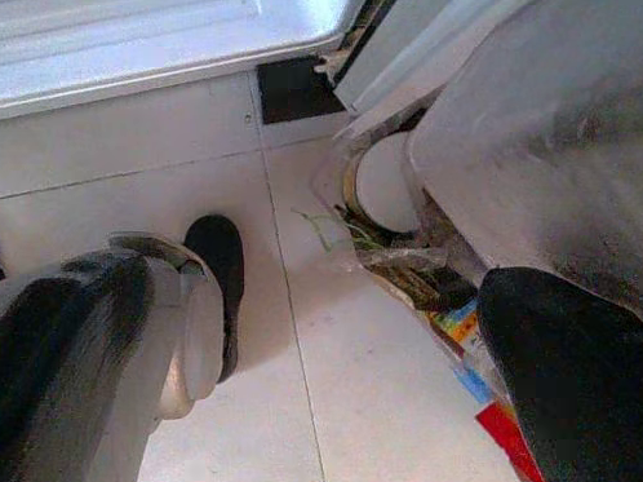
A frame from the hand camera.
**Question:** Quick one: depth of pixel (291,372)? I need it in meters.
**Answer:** 0.657 m

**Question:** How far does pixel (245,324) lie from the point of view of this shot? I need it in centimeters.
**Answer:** 65.0 cm

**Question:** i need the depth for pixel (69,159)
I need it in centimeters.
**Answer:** 60.6 cm

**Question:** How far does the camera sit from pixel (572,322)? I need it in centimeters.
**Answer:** 7.8 cm

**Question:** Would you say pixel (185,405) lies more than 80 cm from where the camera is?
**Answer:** Nope

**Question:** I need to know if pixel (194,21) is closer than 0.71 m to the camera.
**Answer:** Yep

